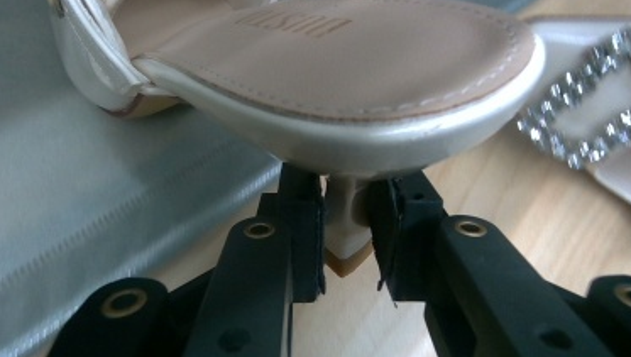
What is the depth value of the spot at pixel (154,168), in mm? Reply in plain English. From the lens, the spot at pixel (154,168) is about 155 mm away.
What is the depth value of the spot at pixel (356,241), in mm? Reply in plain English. From the lens, the spot at pixel (356,241) is about 103 mm away.
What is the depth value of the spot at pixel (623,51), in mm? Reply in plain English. From the lens, the spot at pixel (623,51) is about 142 mm away.
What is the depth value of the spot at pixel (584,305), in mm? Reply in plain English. From the lens, the spot at pixel (584,305) is about 62 mm away.
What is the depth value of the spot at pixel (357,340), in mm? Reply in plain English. From the lens, the spot at pixel (357,340) is about 143 mm away.
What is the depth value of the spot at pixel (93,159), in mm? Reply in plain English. From the lens, the spot at pixel (93,159) is about 152 mm away.
